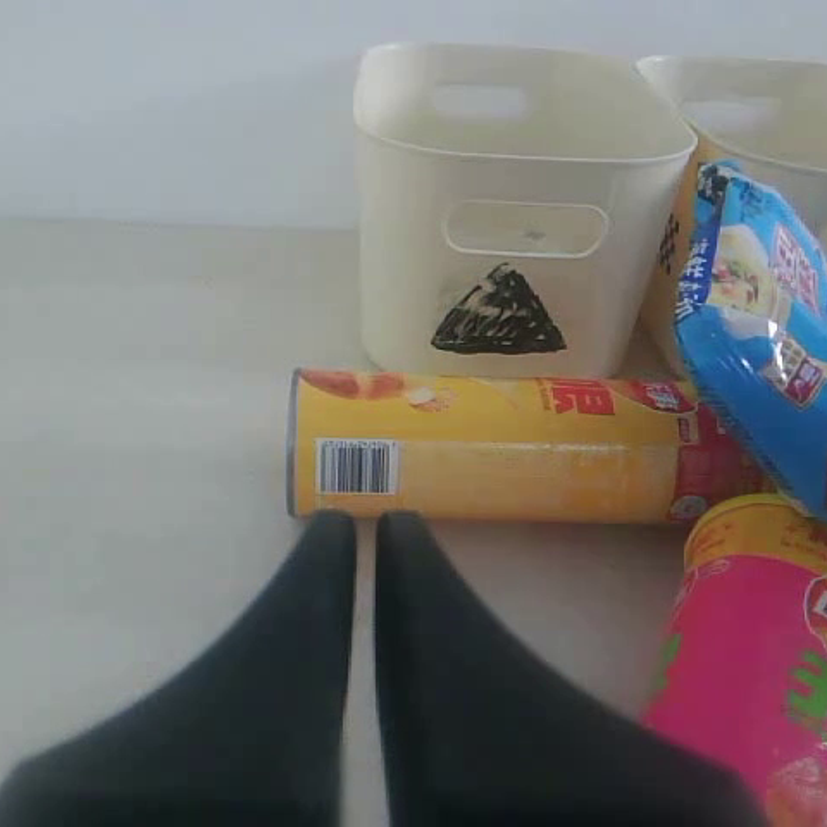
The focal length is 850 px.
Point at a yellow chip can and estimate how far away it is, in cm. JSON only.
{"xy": [502, 448], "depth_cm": 33.8}
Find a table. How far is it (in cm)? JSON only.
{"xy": [54, 431], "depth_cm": 43.7}
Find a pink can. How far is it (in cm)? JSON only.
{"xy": [769, 655], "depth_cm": 24.9}
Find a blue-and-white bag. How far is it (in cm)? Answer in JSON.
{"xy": [795, 345], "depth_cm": 26.2}
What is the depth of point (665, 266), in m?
0.509
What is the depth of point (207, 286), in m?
0.582
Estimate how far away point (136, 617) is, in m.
0.338
